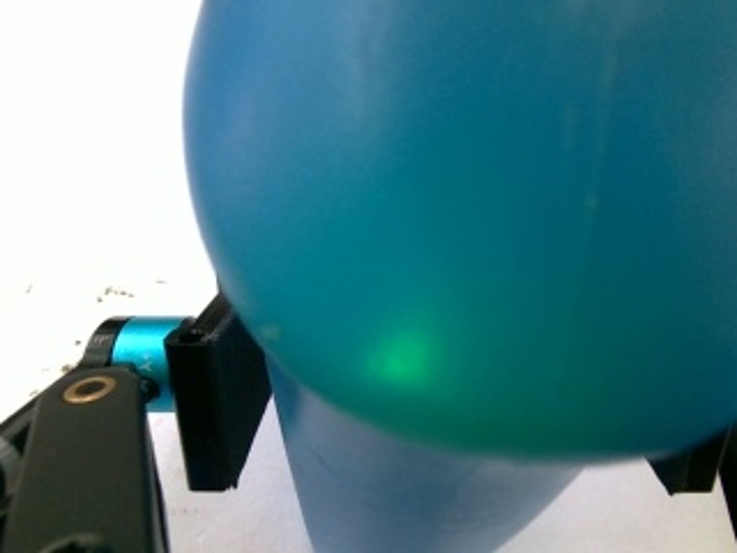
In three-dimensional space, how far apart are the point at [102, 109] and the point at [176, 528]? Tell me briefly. About 8.7 in, straight-line.
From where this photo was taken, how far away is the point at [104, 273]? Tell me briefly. It's about 8.4 in away.
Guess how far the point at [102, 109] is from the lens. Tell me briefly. About 10.8 in from the camera.
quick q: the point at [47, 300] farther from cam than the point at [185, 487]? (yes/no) Yes
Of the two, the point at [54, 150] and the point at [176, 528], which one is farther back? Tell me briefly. My answer is the point at [54, 150].
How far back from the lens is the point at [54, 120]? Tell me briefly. Its depth is about 10.5 in.
